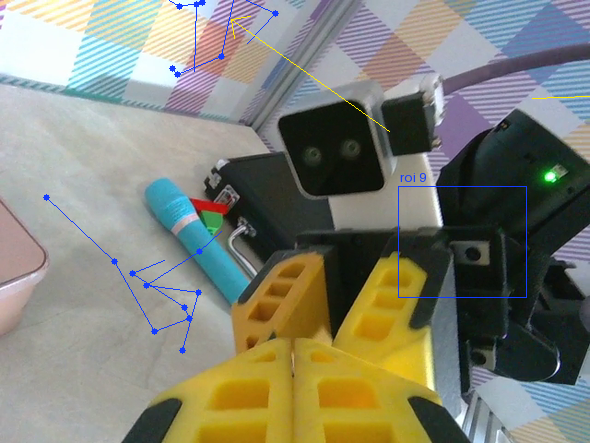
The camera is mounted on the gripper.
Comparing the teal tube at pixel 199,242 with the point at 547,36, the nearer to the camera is the teal tube at pixel 199,242.
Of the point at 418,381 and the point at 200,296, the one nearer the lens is the point at 418,381.
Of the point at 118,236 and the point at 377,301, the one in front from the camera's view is the point at 377,301.
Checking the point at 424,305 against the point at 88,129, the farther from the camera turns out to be the point at 88,129.
